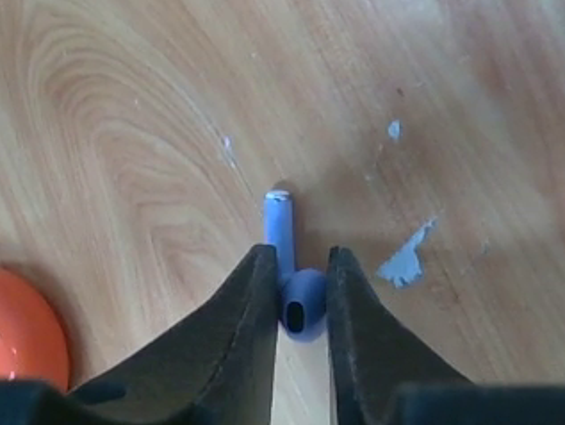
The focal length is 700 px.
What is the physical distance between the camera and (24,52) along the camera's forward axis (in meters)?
0.181

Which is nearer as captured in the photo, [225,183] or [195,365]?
[195,365]

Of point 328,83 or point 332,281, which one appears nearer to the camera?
point 332,281

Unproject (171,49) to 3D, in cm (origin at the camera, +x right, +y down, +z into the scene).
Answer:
(-2.5, -3.8, 16.1)

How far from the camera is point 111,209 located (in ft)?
0.587

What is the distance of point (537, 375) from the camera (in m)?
0.140

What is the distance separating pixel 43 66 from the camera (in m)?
0.179

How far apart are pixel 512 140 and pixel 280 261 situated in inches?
2.17

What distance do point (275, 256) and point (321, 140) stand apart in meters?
0.027

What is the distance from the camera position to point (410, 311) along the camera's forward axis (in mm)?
149

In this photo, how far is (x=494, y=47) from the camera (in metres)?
0.130

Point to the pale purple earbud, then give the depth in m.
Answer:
[282,236], 0.153 m

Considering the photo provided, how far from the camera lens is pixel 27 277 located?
197 mm

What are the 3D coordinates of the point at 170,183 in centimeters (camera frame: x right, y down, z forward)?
(-2.7, -0.7, 16.9)

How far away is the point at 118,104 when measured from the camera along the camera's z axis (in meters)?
0.171

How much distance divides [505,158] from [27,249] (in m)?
0.130

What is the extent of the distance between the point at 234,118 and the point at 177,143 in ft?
0.056

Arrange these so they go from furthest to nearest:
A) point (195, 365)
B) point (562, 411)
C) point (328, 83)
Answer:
point (328, 83) → point (195, 365) → point (562, 411)
